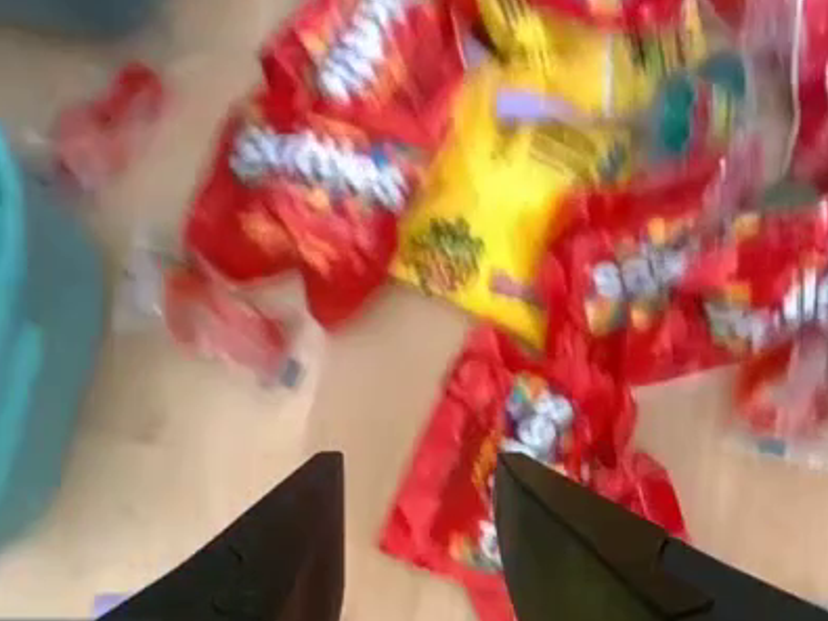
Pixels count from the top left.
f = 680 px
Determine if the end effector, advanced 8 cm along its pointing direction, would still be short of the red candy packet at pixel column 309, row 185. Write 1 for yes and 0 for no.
1
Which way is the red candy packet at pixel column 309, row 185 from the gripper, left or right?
left
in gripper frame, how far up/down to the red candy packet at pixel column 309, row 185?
3.7 cm up
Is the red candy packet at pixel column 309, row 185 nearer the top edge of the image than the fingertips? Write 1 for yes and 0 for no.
1
